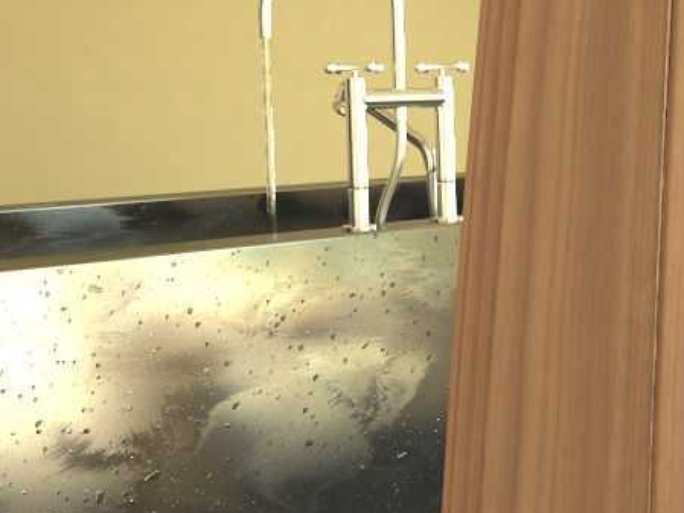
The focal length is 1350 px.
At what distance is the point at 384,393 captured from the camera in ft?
6.64

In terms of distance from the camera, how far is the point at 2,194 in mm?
5157

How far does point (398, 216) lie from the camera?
320cm

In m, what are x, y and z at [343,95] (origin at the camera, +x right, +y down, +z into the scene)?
(0.00, -0.26, 2.21)

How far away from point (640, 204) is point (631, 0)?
4 centimetres

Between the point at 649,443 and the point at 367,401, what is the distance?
5.75ft

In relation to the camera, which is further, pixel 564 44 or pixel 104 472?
pixel 104 472

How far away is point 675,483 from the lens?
26 centimetres

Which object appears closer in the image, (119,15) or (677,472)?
(677,472)

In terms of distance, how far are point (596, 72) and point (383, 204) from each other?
1.82 metres

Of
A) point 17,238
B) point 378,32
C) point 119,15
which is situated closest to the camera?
point 17,238

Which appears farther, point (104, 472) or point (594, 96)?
point (104, 472)

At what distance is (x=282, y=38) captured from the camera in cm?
573

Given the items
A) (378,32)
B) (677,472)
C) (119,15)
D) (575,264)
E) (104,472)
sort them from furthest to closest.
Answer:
1. (378,32)
2. (119,15)
3. (104,472)
4. (575,264)
5. (677,472)

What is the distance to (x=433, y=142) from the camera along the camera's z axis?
6.19 metres

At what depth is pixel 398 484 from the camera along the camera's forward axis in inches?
80.7

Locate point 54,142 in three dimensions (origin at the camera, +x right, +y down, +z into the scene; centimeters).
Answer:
(-107, -43, 524)

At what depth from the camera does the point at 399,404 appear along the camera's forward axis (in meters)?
2.04

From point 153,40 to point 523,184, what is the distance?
17.2 ft

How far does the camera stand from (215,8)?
5.55 metres

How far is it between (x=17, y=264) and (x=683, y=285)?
1.55m

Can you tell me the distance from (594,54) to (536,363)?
0.22ft

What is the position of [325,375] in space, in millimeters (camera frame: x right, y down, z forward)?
(-22, 170, 1966)
